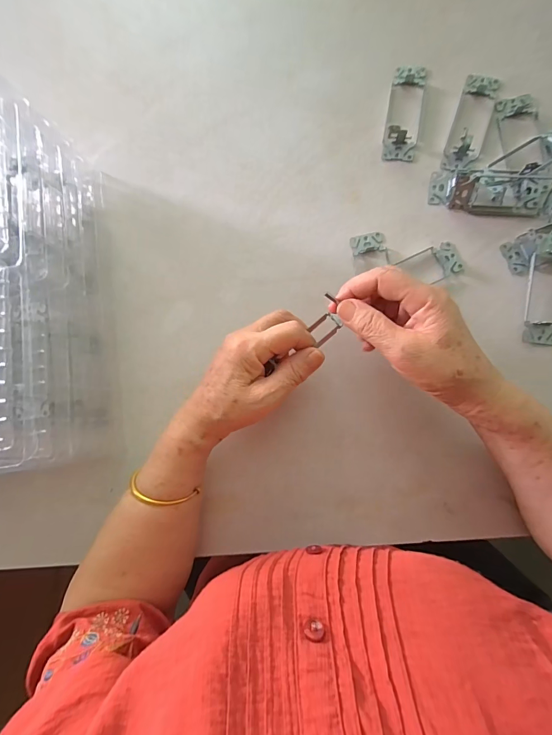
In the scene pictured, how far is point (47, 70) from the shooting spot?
444 mm

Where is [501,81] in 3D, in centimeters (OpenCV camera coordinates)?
(23.5, -29.8, 37.0)

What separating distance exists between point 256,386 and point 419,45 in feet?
1.353

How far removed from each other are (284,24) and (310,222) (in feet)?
0.782

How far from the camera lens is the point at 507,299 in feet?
1.170

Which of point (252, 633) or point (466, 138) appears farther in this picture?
point (466, 138)

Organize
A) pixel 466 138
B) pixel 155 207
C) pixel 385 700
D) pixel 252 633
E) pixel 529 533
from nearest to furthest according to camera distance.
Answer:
pixel 385 700 → pixel 252 633 → pixel 529 533 → pixel 466 138 → pixel 155 207

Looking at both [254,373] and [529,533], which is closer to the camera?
[254,373]

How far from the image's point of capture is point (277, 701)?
198 millimetres

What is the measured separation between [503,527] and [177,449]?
31.0cm

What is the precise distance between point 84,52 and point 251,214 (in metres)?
0.309

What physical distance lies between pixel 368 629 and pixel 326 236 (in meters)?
0.346

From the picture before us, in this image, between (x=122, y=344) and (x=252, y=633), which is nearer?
(x=252, y=633)

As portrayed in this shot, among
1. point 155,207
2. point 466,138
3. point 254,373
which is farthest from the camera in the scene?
point 155,207

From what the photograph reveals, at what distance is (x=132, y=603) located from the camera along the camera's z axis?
1.016 ft

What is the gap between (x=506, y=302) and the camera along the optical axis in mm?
357

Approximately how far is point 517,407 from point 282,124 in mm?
375

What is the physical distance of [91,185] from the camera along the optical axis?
416 mm

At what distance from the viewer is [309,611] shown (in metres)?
0.235

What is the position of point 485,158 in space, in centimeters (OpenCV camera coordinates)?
(21.6, -21.7, 36.9)

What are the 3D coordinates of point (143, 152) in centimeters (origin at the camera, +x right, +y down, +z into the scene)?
(-15.8, -25.6, 42.1)

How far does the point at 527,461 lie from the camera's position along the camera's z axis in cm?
28.2

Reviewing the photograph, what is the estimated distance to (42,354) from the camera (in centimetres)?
31.5
